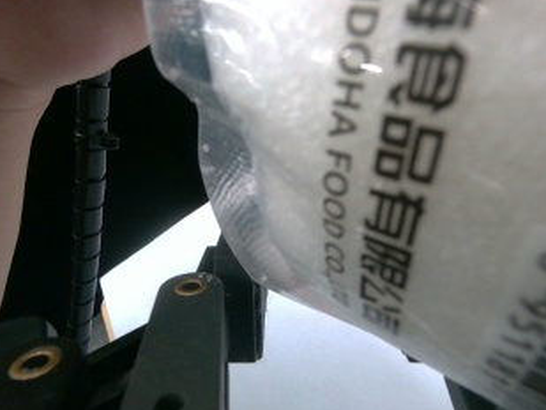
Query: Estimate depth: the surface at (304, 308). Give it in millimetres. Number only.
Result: 280
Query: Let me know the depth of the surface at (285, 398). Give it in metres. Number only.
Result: 0.237
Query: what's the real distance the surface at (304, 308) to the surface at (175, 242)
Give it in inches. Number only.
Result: 6.9
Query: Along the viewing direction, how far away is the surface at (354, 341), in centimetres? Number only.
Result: 24.4
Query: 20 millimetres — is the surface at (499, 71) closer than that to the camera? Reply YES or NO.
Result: NO.
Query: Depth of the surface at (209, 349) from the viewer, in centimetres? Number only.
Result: 6.5
